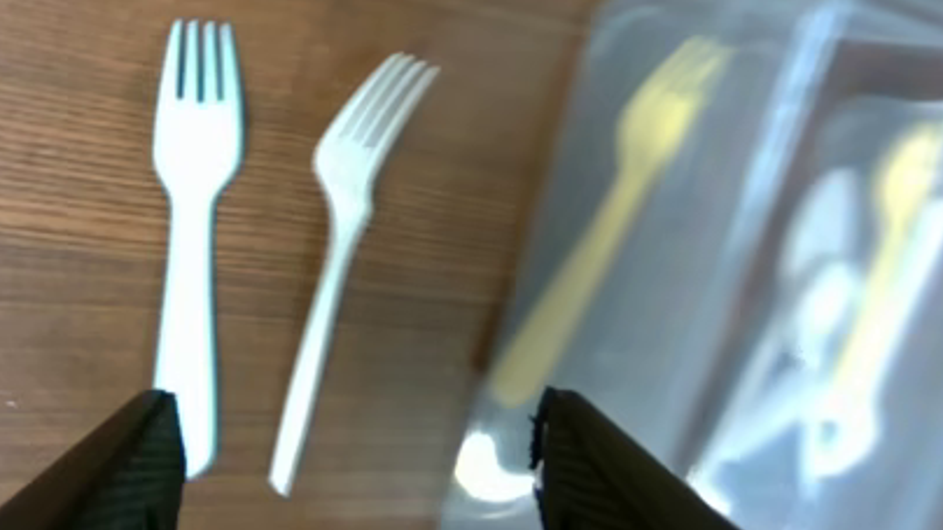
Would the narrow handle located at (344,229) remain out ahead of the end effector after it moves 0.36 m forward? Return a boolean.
False
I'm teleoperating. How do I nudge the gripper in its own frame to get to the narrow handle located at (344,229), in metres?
0.008 to the left, 0.067 down, 0.157 forward
